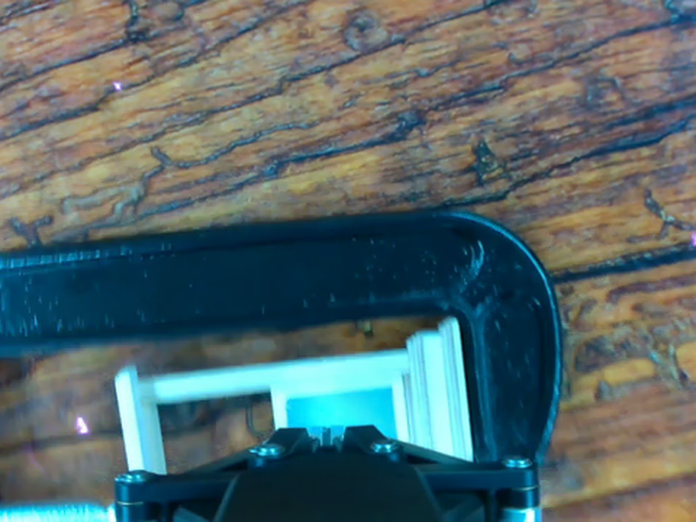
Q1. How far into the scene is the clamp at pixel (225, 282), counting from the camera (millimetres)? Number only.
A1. 275

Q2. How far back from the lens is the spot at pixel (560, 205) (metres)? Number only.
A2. 0.283

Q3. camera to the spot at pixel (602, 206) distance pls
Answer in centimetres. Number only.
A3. 28.3

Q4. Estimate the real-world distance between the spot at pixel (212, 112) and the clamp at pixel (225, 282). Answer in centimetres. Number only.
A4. 7.3

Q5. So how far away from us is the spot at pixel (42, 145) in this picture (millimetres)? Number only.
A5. 284

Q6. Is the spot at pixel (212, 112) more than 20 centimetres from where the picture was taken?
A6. yes

